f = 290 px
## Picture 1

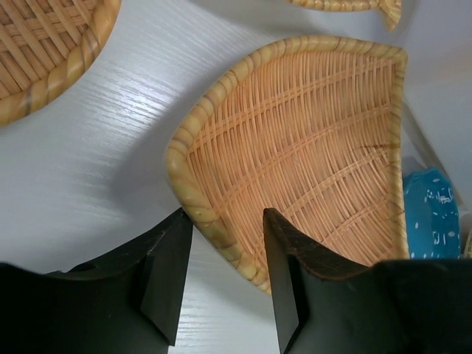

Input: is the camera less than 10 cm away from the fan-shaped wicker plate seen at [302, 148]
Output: no
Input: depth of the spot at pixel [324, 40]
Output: The spot at pixel [324, 40] sits about 19.6 cm away.
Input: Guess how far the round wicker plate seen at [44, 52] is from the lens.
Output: Depth: 11.4 cm.
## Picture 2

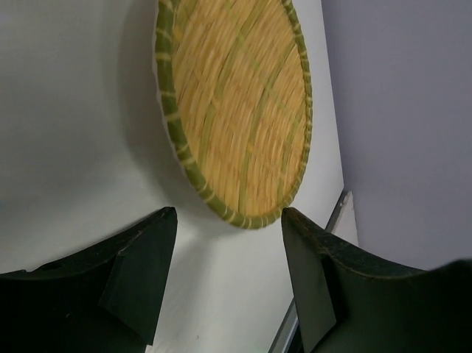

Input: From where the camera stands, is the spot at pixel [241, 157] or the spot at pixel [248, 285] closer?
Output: The spot at pixel [241, 157] sits closer.
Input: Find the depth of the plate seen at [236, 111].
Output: Approximately 18.3 cm.
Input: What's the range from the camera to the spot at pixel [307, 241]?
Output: About 9.5 cm from the camera.
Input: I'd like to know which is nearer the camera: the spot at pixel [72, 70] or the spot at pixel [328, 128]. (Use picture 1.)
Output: The spot at pixel [72, 70] is closest.
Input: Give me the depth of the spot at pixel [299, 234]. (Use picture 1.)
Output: About 10.3 cm.
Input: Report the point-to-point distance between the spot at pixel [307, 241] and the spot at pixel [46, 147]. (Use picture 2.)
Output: I get 9.6 cm.
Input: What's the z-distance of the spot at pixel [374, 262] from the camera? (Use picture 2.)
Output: 7.4 cm or so.
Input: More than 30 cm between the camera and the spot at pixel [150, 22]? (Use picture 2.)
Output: no
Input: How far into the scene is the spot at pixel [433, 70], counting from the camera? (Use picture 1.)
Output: About 24.9 cm from the camera.
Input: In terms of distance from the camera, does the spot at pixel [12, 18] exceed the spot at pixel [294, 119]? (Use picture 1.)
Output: no
